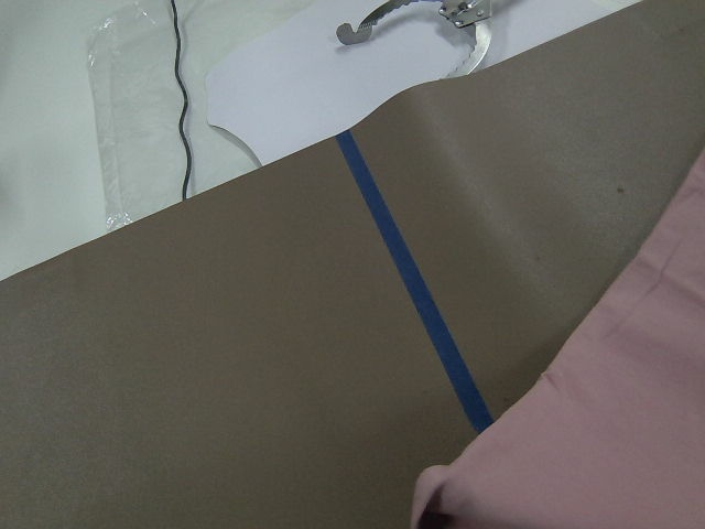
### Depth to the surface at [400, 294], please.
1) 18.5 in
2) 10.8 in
2

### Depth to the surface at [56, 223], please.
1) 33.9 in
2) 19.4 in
2

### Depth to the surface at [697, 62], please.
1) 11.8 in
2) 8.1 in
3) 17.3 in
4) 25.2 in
1

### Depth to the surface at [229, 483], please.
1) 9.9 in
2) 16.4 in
1

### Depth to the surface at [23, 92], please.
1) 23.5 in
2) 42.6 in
1

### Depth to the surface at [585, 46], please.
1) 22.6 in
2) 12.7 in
2

